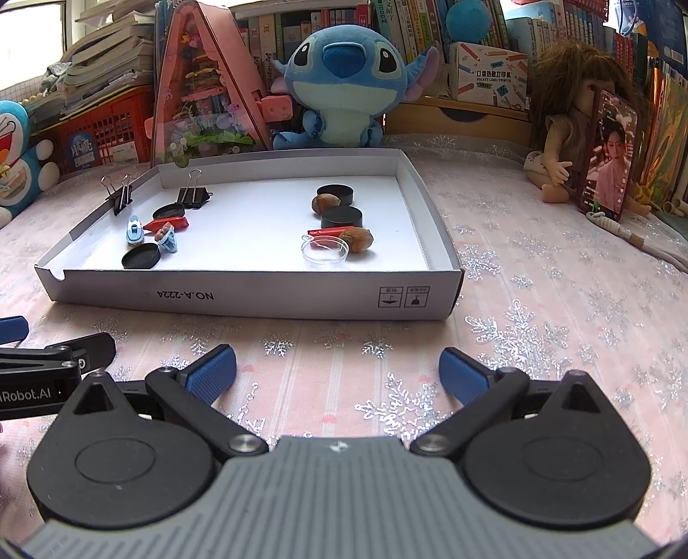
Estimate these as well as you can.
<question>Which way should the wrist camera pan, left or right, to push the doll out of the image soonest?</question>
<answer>left</answer>
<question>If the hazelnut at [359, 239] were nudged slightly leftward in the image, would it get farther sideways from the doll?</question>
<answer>yes</answer>
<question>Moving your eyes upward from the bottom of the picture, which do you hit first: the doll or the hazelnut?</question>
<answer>the hazelnut</answer>
